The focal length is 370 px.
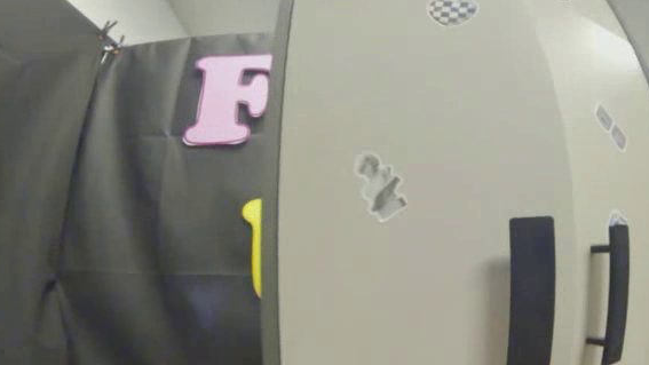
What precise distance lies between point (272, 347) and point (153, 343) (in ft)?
2.265

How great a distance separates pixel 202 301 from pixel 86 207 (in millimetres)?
478

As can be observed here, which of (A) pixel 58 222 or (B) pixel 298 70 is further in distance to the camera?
(A) pixel 58 222

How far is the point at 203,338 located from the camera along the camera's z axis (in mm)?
875

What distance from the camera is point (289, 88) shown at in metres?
0.448

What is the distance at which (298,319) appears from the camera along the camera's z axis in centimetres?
37.2

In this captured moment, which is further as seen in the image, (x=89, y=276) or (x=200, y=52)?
(x=200, y=52)

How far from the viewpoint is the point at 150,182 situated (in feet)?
3.305

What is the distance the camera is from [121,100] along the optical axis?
108.3 cm

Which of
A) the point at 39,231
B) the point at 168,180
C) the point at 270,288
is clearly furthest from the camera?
the point at 168,180

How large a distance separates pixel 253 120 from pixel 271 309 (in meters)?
0.854

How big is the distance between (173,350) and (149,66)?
3.476ft

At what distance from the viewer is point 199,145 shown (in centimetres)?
107.5

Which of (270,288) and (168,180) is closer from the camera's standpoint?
(270,288)

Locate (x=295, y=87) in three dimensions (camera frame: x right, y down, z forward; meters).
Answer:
(-0.037, -0.135, 0.444)

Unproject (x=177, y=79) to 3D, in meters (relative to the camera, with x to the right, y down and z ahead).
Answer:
(-0.501, -0.413, 1.147)

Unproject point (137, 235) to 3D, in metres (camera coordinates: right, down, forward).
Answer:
(-0.537, 0.153, 0.944)

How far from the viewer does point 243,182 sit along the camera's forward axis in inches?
41.35

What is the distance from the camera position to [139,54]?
1.169m

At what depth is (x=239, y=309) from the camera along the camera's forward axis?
2.999 feet

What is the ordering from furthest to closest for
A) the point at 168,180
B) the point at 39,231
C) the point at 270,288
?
the point at 168,180 > the point at 39,231 > the point at 270,288

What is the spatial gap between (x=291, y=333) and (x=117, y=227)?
802mm

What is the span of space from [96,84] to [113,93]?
0.300 feet
